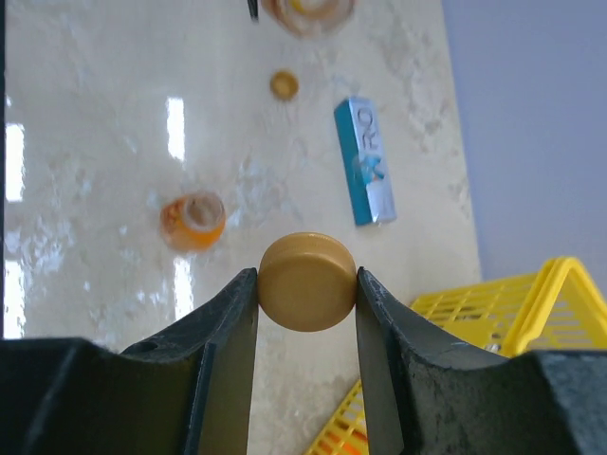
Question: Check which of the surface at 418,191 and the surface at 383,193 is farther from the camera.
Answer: the surface at 418,191

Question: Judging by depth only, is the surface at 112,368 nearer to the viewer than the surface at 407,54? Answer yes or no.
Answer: yes

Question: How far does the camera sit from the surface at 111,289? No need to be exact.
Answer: roughly 406mm

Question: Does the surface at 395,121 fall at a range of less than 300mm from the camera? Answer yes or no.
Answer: no

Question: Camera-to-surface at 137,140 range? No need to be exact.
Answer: roughly 441mm

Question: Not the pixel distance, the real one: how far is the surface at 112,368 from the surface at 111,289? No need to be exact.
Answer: roughly 428mm

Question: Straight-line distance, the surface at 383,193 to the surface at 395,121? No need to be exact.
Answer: roughly 164mm

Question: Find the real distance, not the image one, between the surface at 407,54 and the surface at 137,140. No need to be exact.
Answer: roughly 506mm

